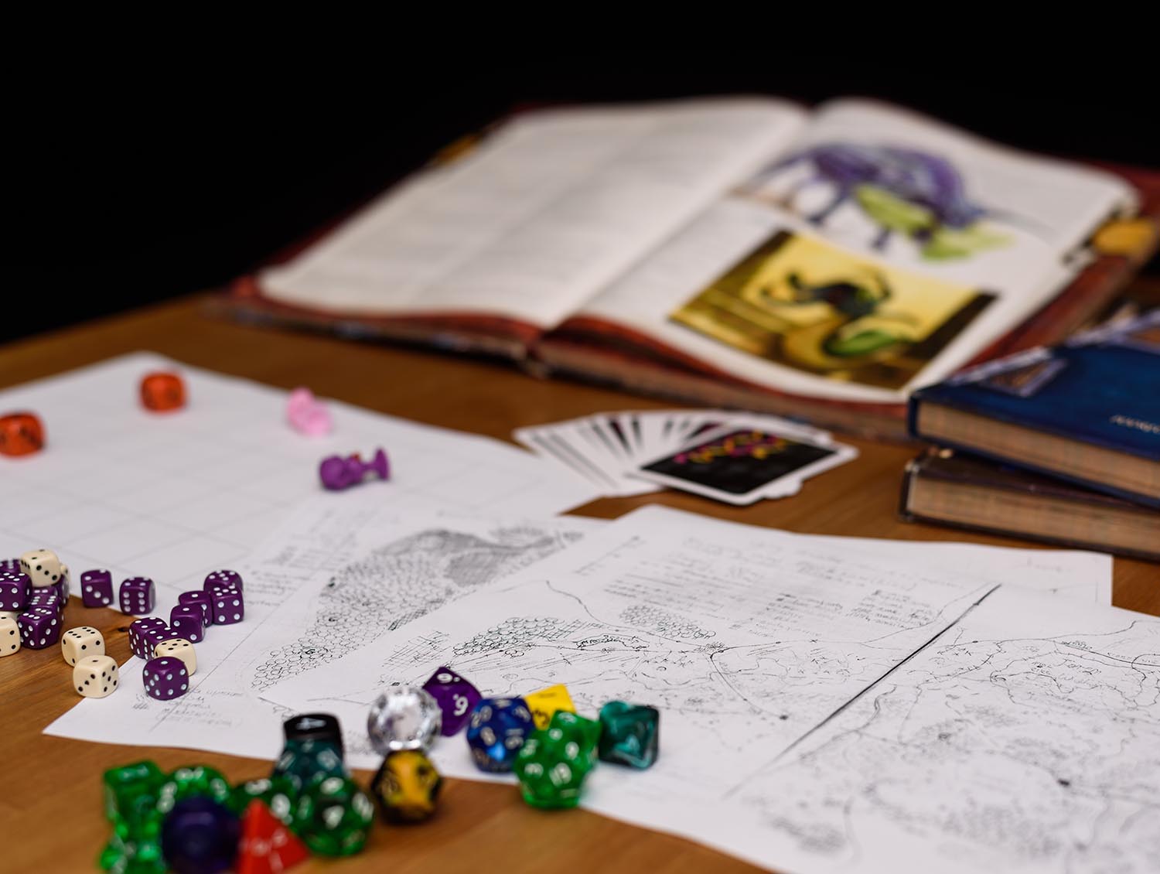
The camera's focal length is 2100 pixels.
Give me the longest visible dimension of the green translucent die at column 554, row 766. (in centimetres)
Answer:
2.5 cm
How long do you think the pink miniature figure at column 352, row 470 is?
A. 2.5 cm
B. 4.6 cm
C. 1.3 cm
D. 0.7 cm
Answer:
A.
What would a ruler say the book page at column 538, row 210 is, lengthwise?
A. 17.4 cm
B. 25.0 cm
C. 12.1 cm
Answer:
B.
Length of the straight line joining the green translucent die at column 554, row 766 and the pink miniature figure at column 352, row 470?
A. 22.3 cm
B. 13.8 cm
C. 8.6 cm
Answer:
A.
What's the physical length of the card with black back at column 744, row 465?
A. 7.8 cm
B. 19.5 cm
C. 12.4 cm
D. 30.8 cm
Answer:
A.
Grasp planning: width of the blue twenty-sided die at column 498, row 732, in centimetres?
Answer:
2.0 cm
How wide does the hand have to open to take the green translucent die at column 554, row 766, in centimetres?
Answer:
1.8 cm
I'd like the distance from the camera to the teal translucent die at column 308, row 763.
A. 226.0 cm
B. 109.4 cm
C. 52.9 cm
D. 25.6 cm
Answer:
C.
